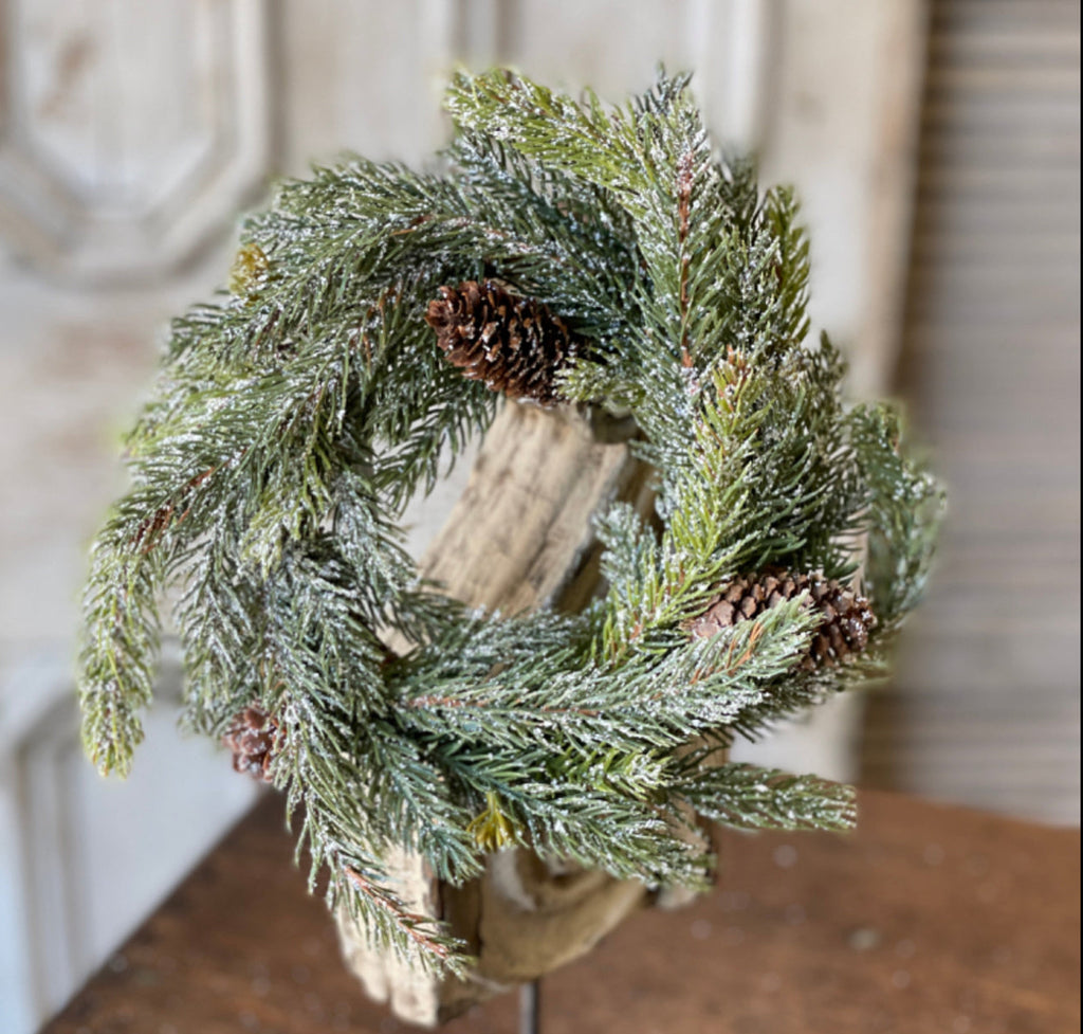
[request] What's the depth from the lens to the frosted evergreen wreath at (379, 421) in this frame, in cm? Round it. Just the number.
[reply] 53
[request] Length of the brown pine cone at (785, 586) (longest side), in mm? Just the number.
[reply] 49
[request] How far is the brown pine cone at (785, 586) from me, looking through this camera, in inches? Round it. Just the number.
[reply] 19
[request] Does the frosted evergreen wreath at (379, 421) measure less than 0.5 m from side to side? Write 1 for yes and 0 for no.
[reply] 1
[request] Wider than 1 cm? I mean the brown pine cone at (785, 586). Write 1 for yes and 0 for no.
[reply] 1
